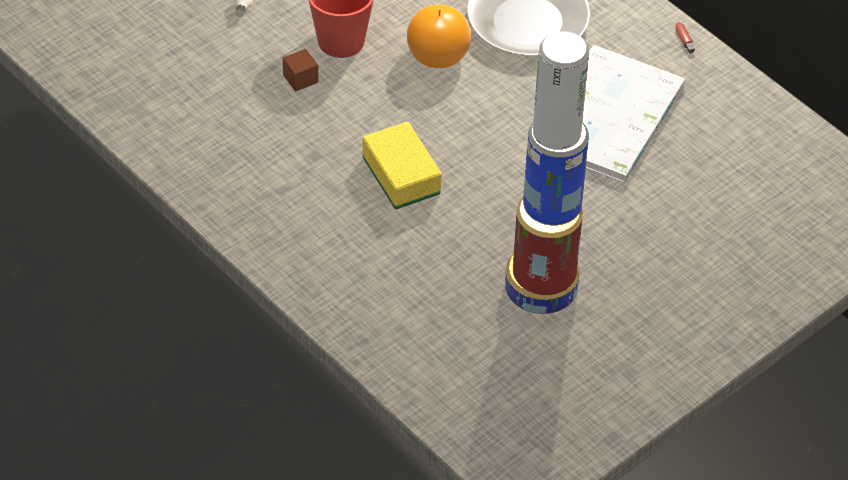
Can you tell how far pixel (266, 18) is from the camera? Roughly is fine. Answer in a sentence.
Its depth is about 3.3 meters.
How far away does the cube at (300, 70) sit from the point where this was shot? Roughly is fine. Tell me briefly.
3.2 meters or so.
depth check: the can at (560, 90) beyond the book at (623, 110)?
No
